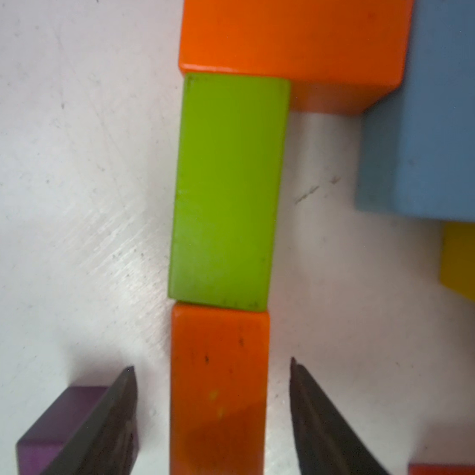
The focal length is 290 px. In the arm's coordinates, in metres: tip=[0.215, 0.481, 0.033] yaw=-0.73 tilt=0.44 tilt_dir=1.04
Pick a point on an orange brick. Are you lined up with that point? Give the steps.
Orange brick: pixel (220, 383)
Going straight down, the gripper lands at: (218, 382)
Gap right in the image ≈ 0.001 m
Gap up in the image ≈ 0.005 m
Image right, in the arm's axes = (cos(yaw), sin(yaw)) = (cos(-0.73), sin(-0.73)) = (0.745, -0.667)
Image up, in the arm's axes = (-sin(yaw), cos(yaw)) = (0.667, 0.745)
Move = gap right · image right + gap up · image up = 0.001 · (0.745, -0.667) + 0.005 · (0.667, 0.745) = (0.004, 0.003) m
Goal = tip + move = (0.215, 0.481) + (0.004, 0.003) = (0.219, 0.484) m
Length of the move = √(0.004² + 0.003²) = 0.005 m
Lined up (within 0.02 m)? 0.005 < 0.02, so yes
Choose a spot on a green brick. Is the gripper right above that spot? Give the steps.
Green brick: pixel (227, 190)
Going straight down, the gripper lands at: (218, 382)
Gap right in the image ≈ 0.004 m
Gap up in the image ≈ 0.059 m
Image right, in the arm's axes = (cos(yaw), sin(yaw)) = (cos(-0.73), sin(-0.73)) = (0.745, -0.667)
Image up, in the arm's axes = (-sin(yaw), cos(yaw)) = (0.667, 0.745)
Move = gap right · image right + gap up · image up = 0.004 · (0.745, -0.667) + 0.059 · (0.667, 0.745) = (0.042, 0.041) m
Goal = tip + move = (0.215, 0.481) + (0.042, 0.041) = (0.257, 0.522) m
Length of the move = √(0.042² + 0.041²) = 0.059 m
Lined up (within 0.02 m)? 0.059 ≥ 0.02, so no
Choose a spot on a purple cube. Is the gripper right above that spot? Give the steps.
Purple cube: pixel (59, 424)
Going straight down, the gripper lands at: (218, 382)
Gap right in the image ≈ -0.057 m
Gap up in the image ≈ -0.019 m
Image right, in the arm's axes = (cos(yaw), sin(yaw)) = (cos(-0.73), sin(-0.73)) = (0.745, -0.667)
Image up, in the arm's axes = (-sin(yaw), cos(yaw)) = (0.667, 0.745)
Move = gap right · image right + gap up · image up = -0.057 · (0.745, -0.667) + (-0.019) · (0.667, 0.745) = (-0.055, 0.024) m
Goal = tip + move = (0.215, 0.481) + (-0.055, 0.024) = (0.160, 0.505) m
Length of the move = √((-0.055)² + 0.024²) = 0.060 m
Lined up (within 0.02 m)? 0.060 ≥ 0.02, so no
